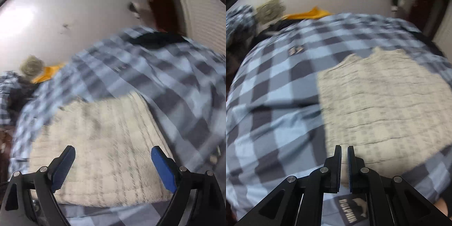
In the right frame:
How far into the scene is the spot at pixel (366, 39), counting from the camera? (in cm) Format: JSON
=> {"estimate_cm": 39.3}
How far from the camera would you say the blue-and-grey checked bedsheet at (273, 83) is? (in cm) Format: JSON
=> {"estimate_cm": 28.3}
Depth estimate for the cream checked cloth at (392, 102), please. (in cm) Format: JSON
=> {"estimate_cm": 22.8}
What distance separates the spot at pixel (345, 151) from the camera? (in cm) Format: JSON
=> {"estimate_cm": 18.4}
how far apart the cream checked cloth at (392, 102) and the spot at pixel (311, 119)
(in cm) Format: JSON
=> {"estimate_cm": 18.6}
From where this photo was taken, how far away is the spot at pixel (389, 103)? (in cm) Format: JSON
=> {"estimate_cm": 22.6}
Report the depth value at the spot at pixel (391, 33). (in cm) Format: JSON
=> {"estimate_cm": 45.5}
